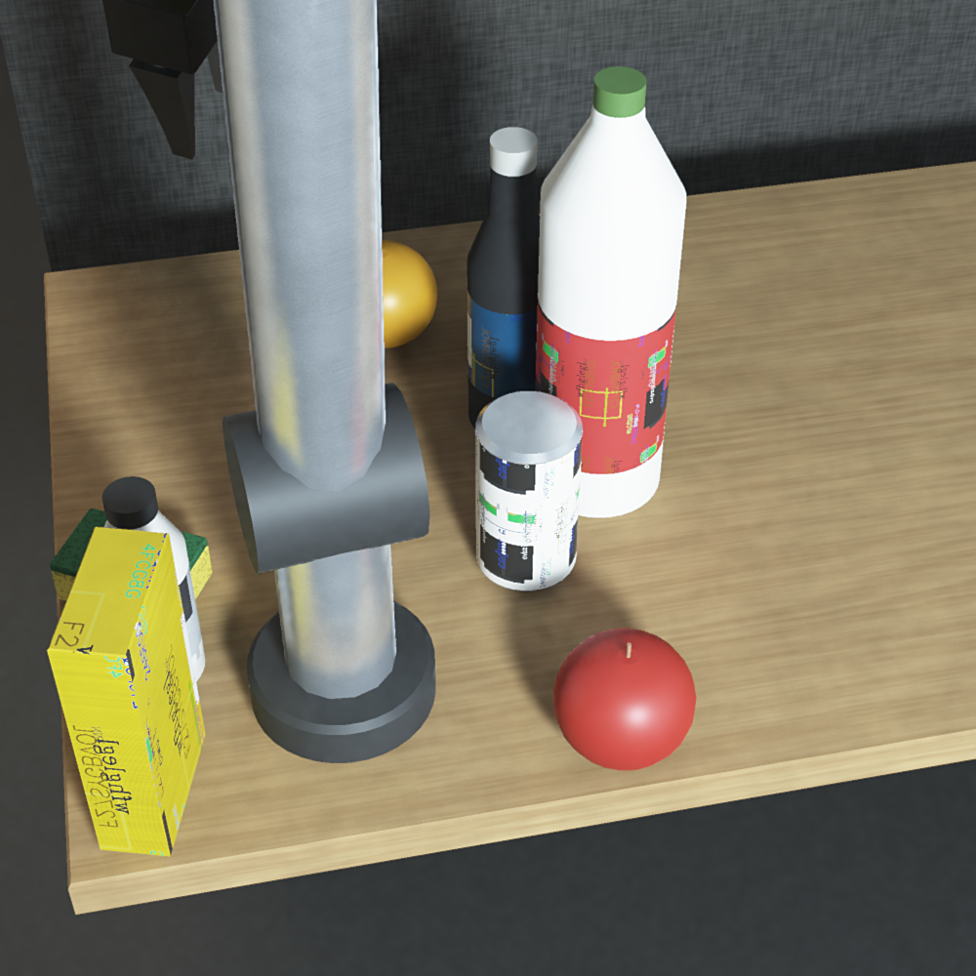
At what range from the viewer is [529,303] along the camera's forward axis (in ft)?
3.799

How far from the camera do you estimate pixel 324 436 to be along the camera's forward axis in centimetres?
87.7

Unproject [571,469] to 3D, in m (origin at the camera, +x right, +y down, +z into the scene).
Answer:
(0.051, -0.011, 1.075)

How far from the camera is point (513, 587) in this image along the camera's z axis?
1132 mm

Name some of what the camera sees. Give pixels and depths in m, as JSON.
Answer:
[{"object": "box", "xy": [129, 689], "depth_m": 0.889}, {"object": "can", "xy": [527, 490], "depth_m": 1.070}]

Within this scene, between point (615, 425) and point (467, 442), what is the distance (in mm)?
148

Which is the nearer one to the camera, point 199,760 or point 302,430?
point 302,430

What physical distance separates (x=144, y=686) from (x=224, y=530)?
11.02 inches

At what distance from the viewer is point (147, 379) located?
1.291 meters

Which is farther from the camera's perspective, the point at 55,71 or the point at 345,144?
the point at 55,71

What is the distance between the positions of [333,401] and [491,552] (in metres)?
0.287

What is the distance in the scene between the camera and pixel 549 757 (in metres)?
1.043

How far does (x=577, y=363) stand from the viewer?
1099 millimetres

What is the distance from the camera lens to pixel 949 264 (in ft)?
4.567

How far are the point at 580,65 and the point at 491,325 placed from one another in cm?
46.9

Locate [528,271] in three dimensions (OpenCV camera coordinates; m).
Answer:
(0.026, -0.141, 1.144)

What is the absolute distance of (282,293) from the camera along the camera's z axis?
805mm

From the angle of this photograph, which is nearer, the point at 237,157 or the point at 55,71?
the point at 237,157
